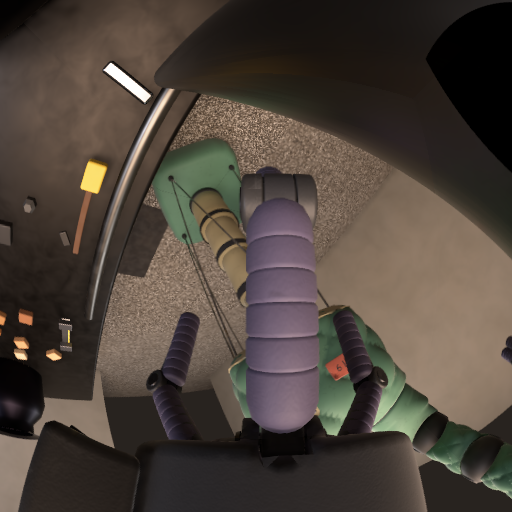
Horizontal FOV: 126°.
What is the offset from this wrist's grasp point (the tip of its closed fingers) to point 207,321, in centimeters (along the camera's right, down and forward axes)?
(-48.9, 63.6, 209.0)

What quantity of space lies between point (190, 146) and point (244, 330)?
7.201 ft

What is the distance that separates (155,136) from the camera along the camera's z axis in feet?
1.127

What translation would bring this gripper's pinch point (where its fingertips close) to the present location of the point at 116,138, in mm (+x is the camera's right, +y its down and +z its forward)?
(-244, -216, 182)

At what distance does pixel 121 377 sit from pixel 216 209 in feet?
8.763

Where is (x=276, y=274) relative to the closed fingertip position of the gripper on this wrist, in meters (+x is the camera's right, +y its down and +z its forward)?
(-0.003, -0.012, -0.091)

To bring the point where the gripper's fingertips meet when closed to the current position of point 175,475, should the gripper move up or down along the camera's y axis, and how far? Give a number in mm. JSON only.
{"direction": "down", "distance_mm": 23}

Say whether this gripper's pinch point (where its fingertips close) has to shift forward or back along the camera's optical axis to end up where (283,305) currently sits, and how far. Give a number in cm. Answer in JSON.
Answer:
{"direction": "back", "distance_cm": 9.2}

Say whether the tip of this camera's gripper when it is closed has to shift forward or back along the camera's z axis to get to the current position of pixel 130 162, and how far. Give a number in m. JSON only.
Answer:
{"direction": "forward", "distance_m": 0.202}

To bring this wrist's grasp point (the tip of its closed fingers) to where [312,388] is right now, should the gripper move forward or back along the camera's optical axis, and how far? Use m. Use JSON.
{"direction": "back", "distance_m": 0.095}

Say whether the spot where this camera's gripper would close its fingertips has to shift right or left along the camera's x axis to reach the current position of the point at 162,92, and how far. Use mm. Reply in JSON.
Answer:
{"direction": "left", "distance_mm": 153}

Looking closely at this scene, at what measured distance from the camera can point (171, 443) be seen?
33 millimetres

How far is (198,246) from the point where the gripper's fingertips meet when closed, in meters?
1.488

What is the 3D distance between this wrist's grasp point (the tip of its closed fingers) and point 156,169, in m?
0.366

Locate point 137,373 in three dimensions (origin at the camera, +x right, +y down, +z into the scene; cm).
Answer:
(-147.3, 146.1, 238.0)

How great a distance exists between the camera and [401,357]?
155.1 cm

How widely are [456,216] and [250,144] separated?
1736mm

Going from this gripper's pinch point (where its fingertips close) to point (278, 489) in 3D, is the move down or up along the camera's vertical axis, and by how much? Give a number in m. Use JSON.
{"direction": "down", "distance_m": 0.020}

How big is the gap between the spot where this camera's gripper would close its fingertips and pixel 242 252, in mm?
667

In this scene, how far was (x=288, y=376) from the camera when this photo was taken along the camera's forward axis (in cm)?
3.4
